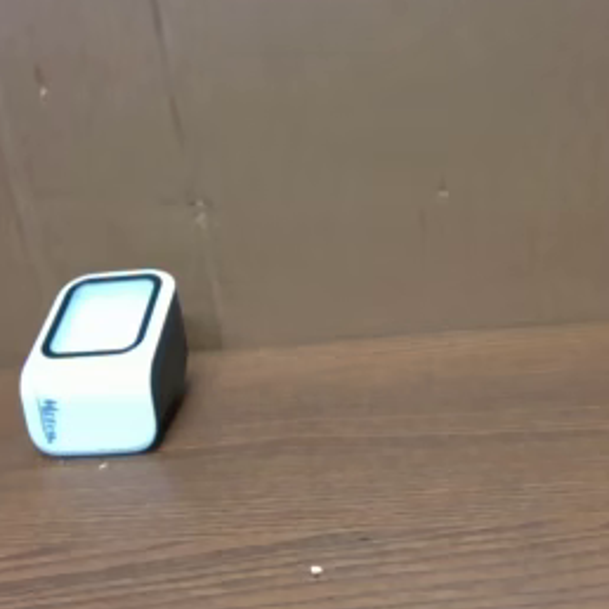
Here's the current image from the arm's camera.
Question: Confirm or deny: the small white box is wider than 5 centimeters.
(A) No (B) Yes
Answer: B

